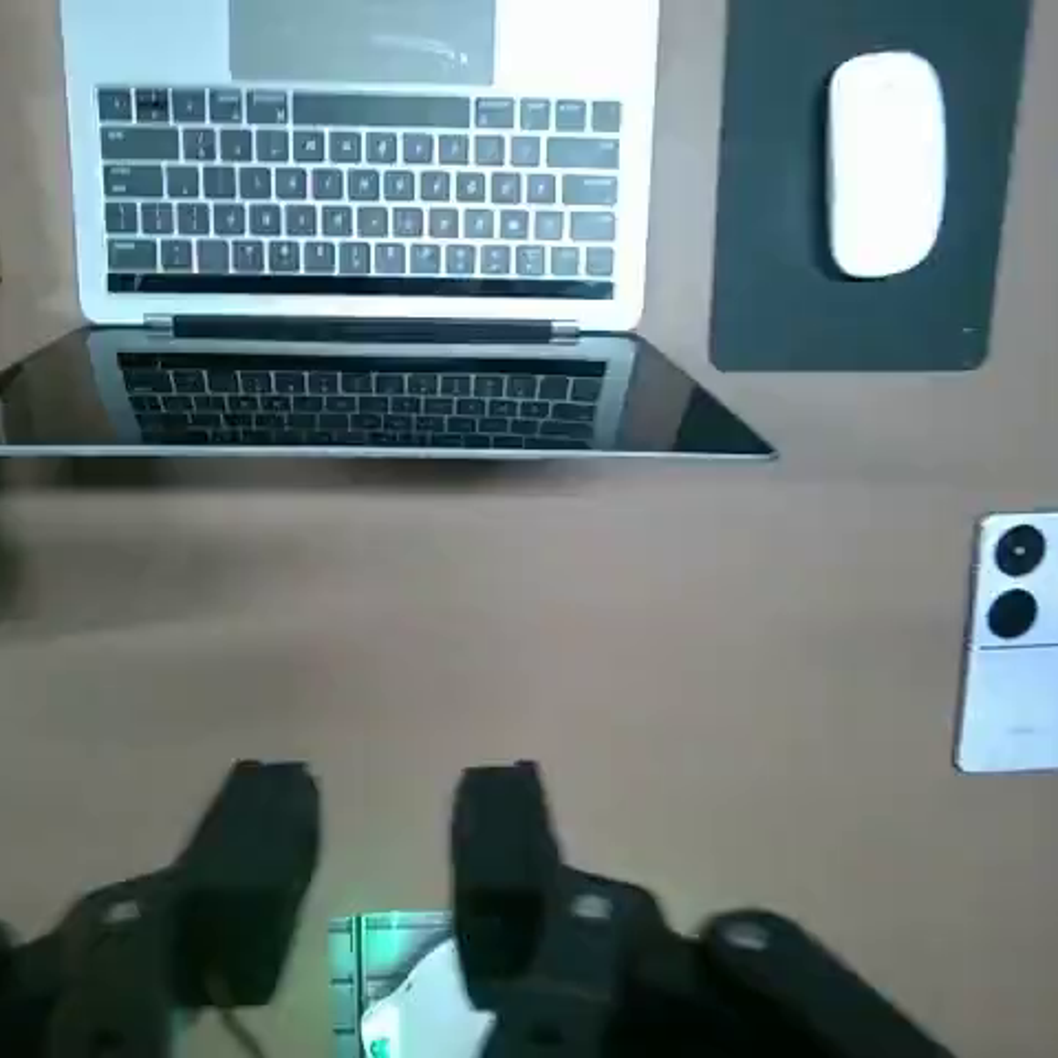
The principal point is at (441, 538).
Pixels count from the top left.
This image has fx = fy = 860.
Input: Taking the camera as the origin, where is the white mouse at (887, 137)? Express it as x, y, z in centimetres along x right, y down, z forward.
Output: [23.2, -20.9, 43.9]
Input: What are the coordinates, in centimetres, of the laptop in a camera-centered frame with axes x right, y down, z forward?
Output: [-4.2, -17.3, 45.4]
